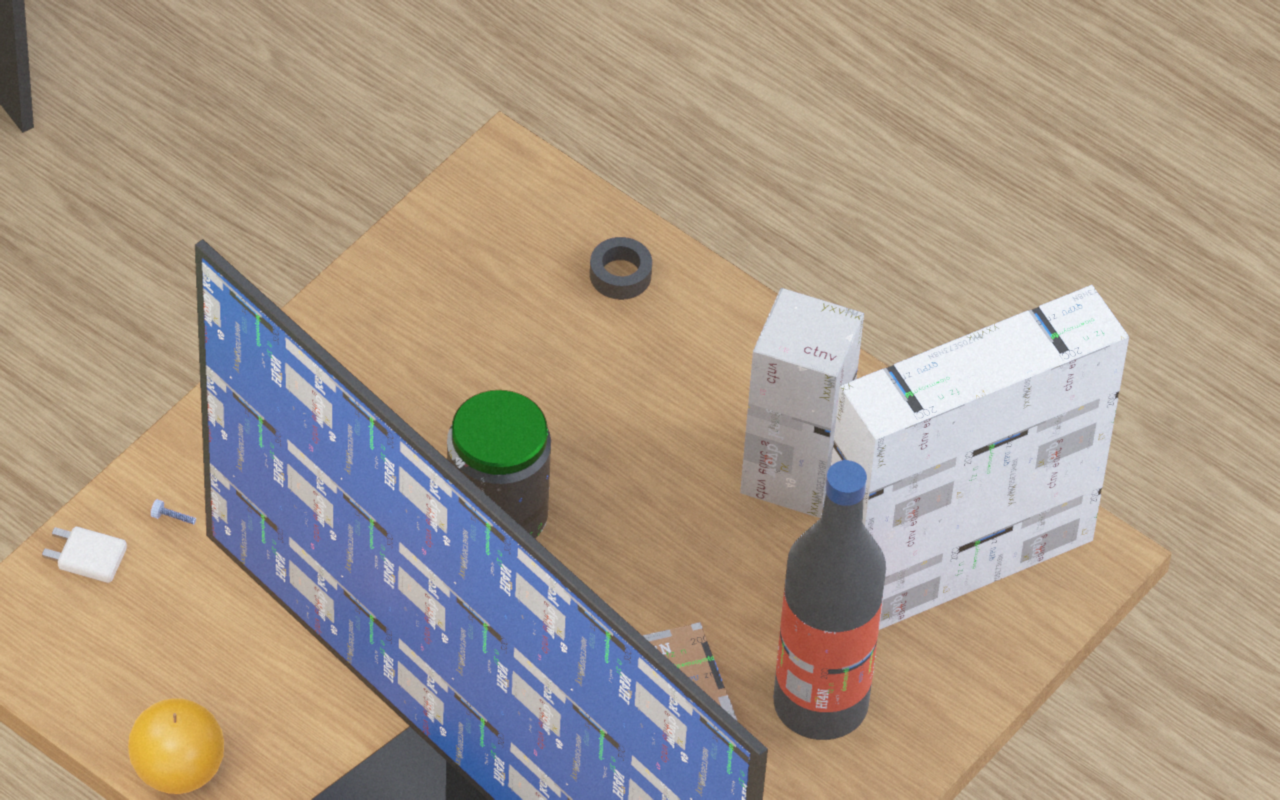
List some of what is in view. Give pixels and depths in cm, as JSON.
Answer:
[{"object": "plug", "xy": [88, 553], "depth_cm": 448.9}, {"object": "box", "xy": [797, 399], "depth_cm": 444.0}]

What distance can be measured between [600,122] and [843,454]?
166.3cm

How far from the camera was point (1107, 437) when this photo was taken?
443.4cm

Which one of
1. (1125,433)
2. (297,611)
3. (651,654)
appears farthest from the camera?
(1125,433)

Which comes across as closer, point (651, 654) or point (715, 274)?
point (651, 654)

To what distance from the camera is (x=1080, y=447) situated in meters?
4.425

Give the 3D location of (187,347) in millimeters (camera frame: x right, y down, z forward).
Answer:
(-463, -54, 5757)

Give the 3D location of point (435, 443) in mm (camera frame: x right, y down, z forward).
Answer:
(-167, 35, 4583)

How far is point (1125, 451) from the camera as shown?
5.724 m

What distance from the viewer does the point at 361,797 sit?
4.364m

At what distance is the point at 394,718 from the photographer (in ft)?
14.505

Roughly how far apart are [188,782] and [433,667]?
26.3cm

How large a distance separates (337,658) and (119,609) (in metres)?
0.241

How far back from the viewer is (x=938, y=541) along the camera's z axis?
4.428 meters

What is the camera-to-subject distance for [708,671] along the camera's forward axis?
442.8 centimetres

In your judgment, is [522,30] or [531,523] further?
[522,30]

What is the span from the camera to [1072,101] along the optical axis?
236.20 inches

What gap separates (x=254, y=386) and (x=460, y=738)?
12.27 inches
